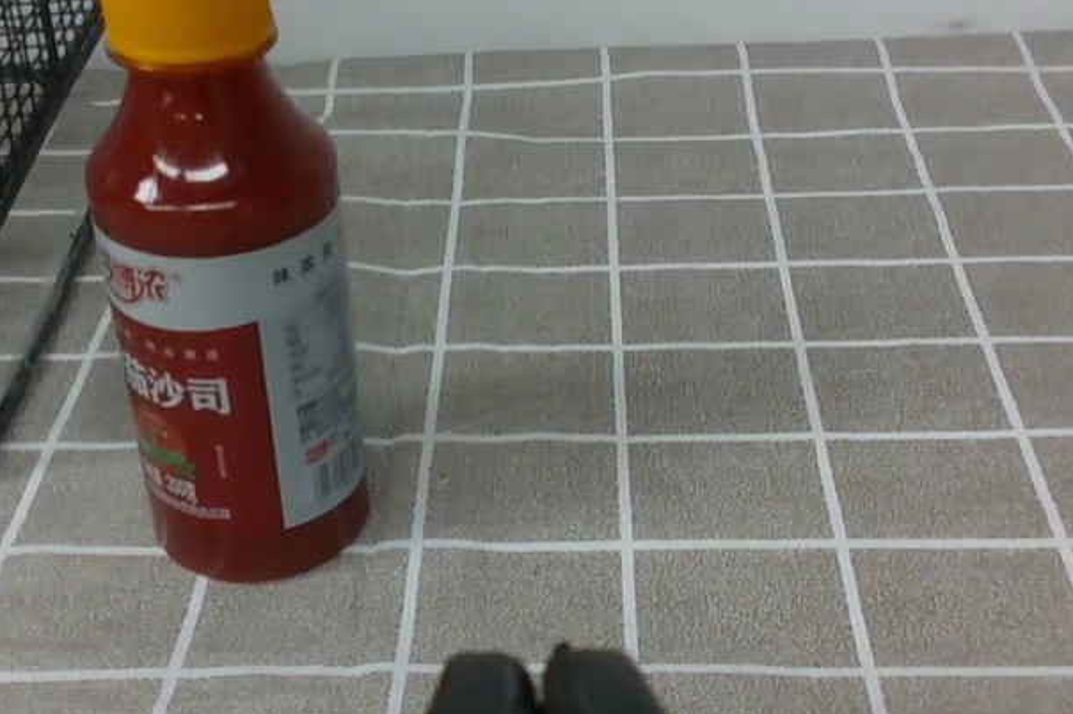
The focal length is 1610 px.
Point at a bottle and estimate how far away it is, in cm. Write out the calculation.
Pixel: (210, 162)
Edges: (90, 189), (333, 149)
Apparent span = √((333 − 90)² + (189 − 149)²) = 246 px
Actual span ≈ 4.9 cm
Depth = focal length × actual span / apparent span = 1610 × 4.9 / 246 = 32.1 cm
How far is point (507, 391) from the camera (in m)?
0.423
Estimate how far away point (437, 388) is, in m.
0.425
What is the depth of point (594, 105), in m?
0.552
